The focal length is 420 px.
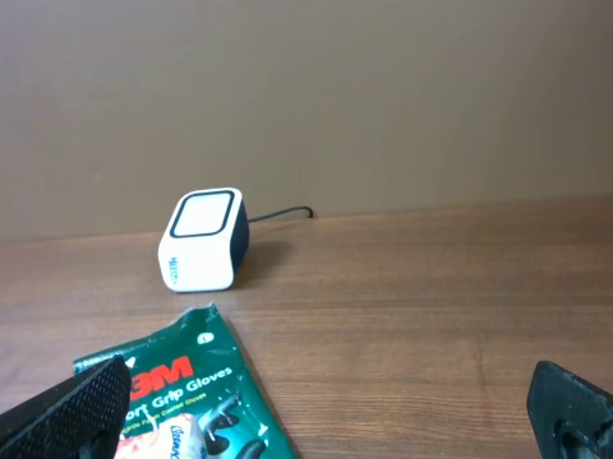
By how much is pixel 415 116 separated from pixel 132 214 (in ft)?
1.558

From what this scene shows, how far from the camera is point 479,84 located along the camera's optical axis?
52.0 centimetres

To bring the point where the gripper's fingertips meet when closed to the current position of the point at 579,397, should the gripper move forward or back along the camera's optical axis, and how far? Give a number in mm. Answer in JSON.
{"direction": "back", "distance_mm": 21}

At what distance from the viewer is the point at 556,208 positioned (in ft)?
1.795

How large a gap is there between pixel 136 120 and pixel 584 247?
617 millimetres

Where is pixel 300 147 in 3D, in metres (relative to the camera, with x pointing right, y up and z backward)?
(-0.007, 0.119, -0.598)

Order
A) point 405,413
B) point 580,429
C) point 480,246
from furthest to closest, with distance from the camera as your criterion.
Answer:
point 480,246 > point 405,413 > point 580,429

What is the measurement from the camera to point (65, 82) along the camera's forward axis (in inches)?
23.97

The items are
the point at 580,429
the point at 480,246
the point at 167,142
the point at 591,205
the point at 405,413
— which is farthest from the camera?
the point at 167,142

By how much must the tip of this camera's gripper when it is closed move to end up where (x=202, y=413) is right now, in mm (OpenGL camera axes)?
(-82, -102, -216)

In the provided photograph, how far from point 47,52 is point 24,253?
0.326m

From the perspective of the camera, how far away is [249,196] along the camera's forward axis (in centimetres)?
64.8

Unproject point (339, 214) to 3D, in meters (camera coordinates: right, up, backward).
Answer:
(0.051, 0.023, -0.638)

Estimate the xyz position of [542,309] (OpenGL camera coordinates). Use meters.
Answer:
(0.220, -0.075, -0.374)

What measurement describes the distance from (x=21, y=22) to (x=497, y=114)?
2.147ft

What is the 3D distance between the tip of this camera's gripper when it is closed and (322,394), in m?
0.255

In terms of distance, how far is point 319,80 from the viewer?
0.551 metres

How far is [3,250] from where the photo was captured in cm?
73.6

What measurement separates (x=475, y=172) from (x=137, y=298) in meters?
0.478

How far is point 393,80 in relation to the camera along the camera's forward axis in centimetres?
53.6

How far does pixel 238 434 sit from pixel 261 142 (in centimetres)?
41.4

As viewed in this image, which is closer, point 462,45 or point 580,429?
point 580,429

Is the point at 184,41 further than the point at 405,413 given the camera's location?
Yes

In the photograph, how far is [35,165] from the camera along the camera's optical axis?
0.681 meters

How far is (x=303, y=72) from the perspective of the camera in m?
0.550

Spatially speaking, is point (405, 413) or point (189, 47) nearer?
point (405, 413)

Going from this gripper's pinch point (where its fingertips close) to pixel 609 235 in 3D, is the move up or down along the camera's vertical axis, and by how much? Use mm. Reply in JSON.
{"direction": "up", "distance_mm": 28}
